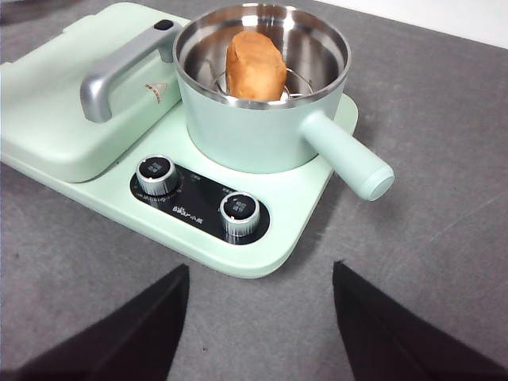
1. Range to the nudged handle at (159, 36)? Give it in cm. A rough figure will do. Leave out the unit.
35
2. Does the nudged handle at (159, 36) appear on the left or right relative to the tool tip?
left
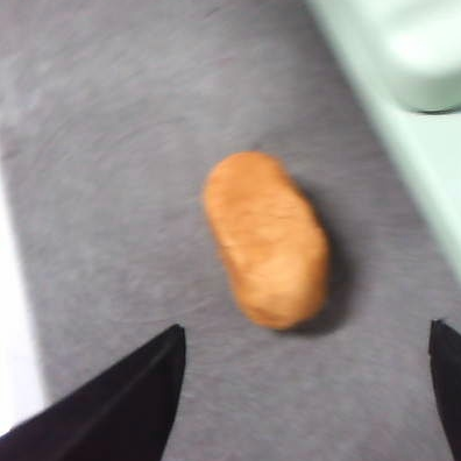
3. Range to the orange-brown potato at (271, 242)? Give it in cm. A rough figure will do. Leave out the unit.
24
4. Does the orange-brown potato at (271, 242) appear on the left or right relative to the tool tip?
left
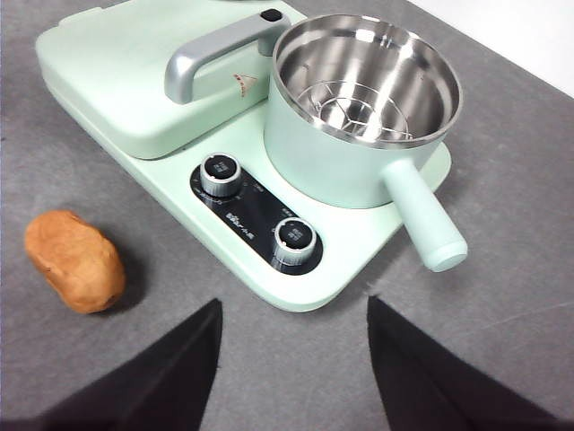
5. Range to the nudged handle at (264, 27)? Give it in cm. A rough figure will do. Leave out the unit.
36
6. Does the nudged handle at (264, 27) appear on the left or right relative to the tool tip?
left
